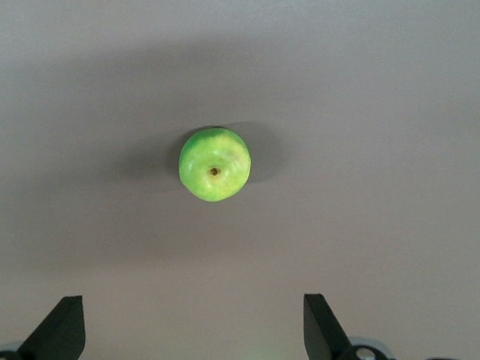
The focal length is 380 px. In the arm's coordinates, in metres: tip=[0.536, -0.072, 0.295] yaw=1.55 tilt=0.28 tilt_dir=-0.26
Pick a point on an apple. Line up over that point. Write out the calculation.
Apple: at (214, 156)
Going straight down, the gripper lands at: (222, 126)
Offset right in the image: about -0.007 m
Offset up in the image: about -0.023 m
Image right, in the arm's axes = (cos(yaw), sin(yaw)) = (cos(1.55), sin(1.55)) = (0.021, 1.000)
Image up, in the arm's axes = (-sin(yaw), cos(yaw)) = (-1.000, 0.021)
Move = offset right * image right + offset up * image up = -0.007 * (0.021, 1.000) + (-0.023) * (-1.000, 0.021) = (0.023, -0.007) m
New position = tip + move = (0.536, -0.072) + (0.023, -0.007) = (0.559, -0.079) m
Distance to move = sqrt(0.023^2 + (-0.007)^2) = 0.024 m
Lined up already (within 0.02 m)? 0.024 >= 0.02, so no
